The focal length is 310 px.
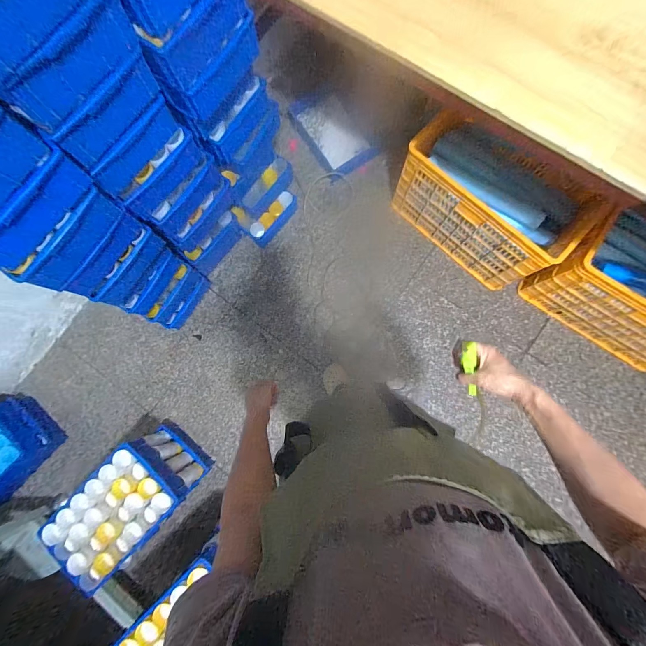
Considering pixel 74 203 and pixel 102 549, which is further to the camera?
pixel 102 549

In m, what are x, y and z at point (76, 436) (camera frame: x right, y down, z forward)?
(-1.021, 0.472, 1.278)

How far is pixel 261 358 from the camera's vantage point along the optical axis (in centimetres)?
135.9

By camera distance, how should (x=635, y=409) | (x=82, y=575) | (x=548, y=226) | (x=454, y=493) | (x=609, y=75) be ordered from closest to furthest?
1. (x=454, y=493)
2. (x=609, y=75)
3. (x=82, y=575)
4. (x=548, y=226)
5. (x=635, y=409)

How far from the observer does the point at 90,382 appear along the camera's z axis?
1.330 m

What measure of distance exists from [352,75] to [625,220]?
1.144 m

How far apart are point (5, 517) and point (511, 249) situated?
2135mm

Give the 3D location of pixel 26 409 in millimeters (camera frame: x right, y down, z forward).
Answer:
(-1117, 326, 1162)

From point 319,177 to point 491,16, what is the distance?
83.1 cm

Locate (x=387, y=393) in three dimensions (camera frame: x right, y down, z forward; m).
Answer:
(0.270, 0.296, 1.286)

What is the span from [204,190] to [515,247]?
3.512 ft

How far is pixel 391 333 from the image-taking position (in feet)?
4.335

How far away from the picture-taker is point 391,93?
3.905 ft

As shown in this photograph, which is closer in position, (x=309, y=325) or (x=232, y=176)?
(x=232, y=176)

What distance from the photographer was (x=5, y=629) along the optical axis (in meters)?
0.961

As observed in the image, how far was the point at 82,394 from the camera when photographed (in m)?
1.315

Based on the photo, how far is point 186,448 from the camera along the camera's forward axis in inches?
48.65

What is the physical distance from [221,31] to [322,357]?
1070 millimetres

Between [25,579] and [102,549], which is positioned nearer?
[102,549]

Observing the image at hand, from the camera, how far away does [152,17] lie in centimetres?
57.3

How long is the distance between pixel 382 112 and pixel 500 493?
4.678 feet

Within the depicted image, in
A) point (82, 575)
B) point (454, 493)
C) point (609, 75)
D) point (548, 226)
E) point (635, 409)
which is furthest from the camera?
point (635, 409)

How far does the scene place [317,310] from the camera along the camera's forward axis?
1393 mm
